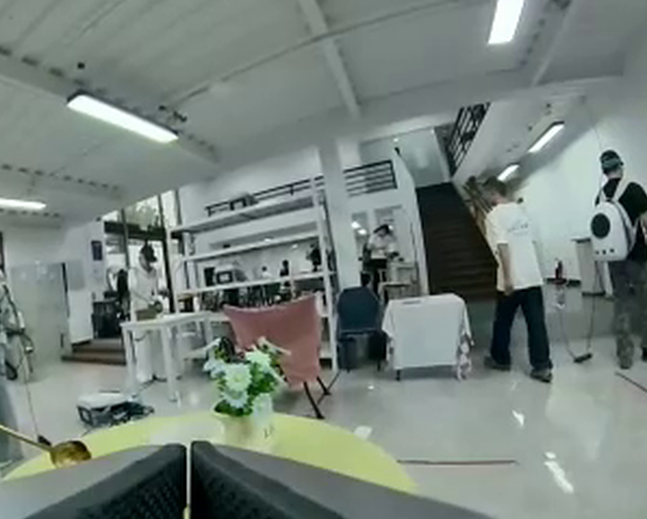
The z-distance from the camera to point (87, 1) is 1.51 m.
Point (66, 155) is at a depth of 3.23 m.
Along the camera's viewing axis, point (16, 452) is 1.34 m out.
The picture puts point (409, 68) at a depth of 3.55 m.
